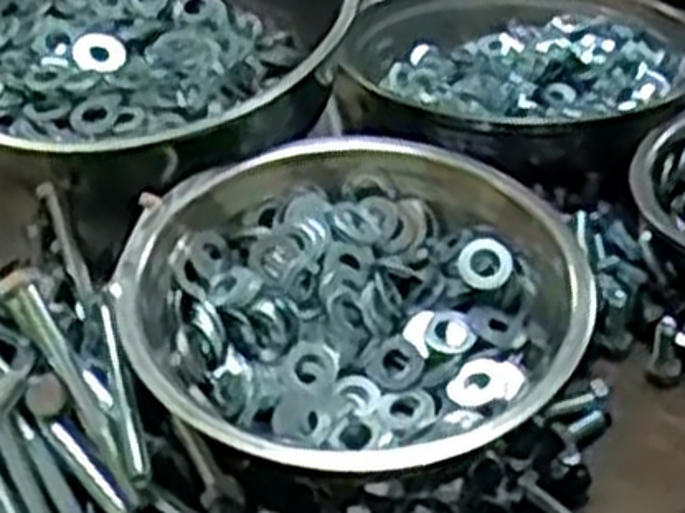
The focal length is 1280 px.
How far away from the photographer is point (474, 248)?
563mm

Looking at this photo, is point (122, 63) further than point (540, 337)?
Yes

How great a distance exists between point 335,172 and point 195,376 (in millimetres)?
129

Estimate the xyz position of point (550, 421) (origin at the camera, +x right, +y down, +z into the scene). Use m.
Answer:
(0.093, 0.074, 0.574)

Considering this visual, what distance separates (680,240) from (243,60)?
0.24 m

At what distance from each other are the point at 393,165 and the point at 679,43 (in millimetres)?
291

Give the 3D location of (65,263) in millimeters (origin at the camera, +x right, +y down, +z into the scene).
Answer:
(-126, 3, 587)

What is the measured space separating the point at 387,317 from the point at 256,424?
74 mm

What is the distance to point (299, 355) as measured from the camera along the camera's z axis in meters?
0.53

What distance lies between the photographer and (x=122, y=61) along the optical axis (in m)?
0.65

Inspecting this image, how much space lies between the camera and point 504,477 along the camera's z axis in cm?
54.6

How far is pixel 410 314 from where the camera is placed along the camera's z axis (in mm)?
555

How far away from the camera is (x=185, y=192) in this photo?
1.827 feet

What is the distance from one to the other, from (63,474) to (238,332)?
3.53 inches

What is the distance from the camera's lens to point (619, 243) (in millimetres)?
643

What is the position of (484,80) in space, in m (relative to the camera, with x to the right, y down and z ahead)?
(0.088, -0.110, 0.792)

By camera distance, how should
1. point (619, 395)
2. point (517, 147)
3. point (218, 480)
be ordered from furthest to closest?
point (517, 147), point (619, 395), point (218, 480)

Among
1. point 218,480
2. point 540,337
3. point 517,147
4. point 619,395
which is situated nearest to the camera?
point 218,480

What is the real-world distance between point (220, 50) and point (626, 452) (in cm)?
29.6

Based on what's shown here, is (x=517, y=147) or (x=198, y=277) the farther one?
(x=517, y=147)

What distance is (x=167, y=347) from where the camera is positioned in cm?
52.3

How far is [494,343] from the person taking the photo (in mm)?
534

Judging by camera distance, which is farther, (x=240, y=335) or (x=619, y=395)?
(x=619, y=395)
